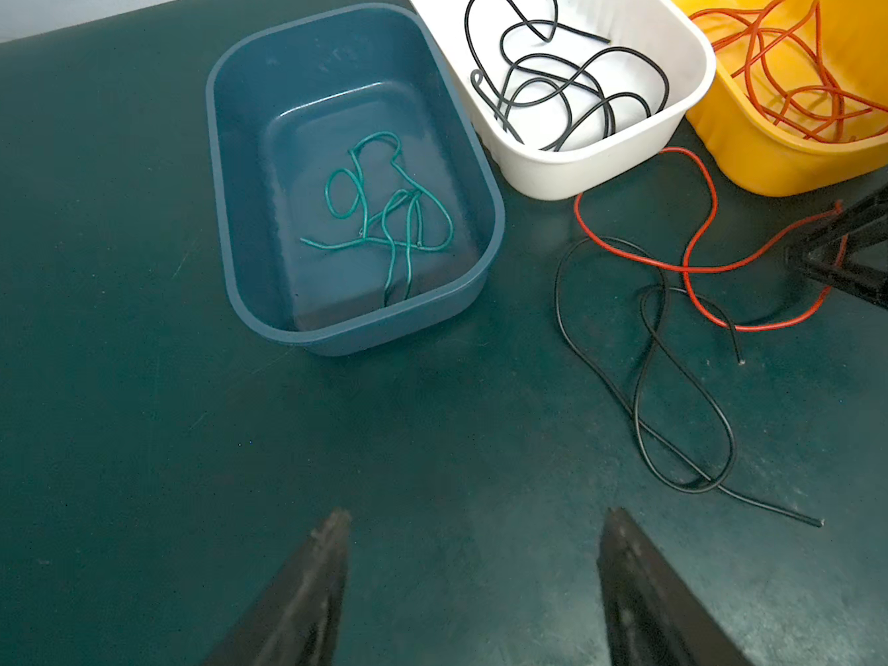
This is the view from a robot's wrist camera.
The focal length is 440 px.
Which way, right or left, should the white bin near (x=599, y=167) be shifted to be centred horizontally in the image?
left

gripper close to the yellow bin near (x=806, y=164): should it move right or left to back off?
left

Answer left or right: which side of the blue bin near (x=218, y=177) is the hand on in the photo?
right

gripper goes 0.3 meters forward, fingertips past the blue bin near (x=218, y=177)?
Yes.

